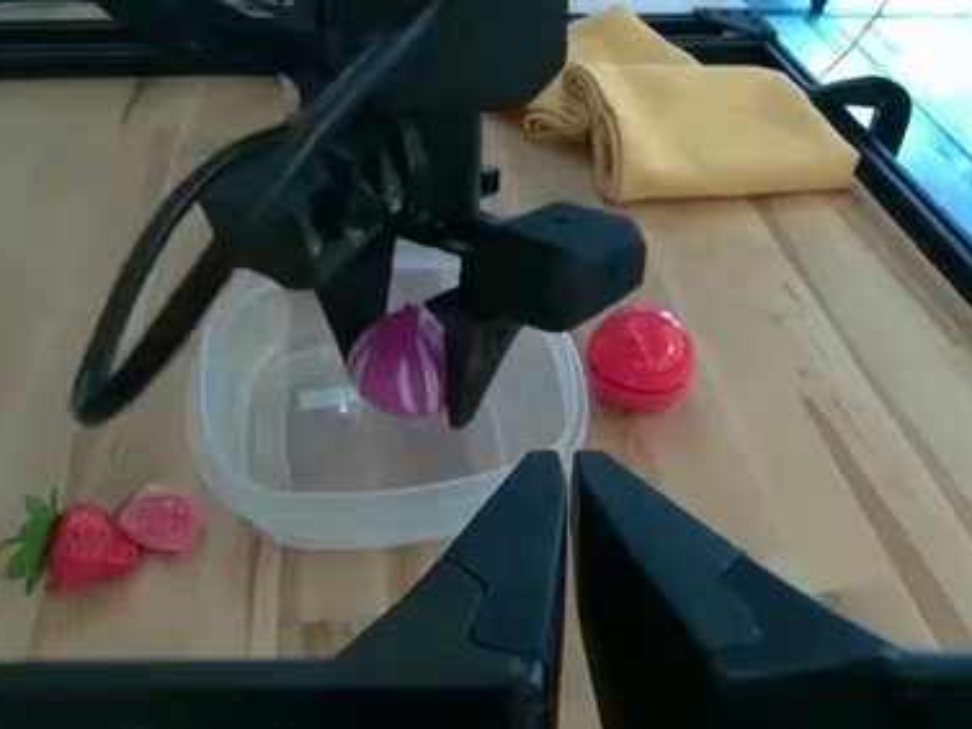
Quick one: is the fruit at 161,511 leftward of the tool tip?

Yes

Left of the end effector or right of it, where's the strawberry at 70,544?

Left

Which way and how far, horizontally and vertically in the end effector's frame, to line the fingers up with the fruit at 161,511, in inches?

6.0 in left, then 5.3 in down

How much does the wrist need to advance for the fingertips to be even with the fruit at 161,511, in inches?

8.3 in

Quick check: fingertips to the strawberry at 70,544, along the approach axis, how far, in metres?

0.187 m

